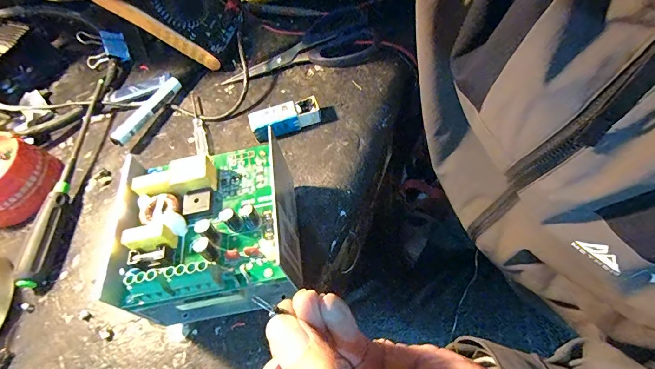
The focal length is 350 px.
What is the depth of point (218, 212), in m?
0.217
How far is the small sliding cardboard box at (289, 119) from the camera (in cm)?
35.3
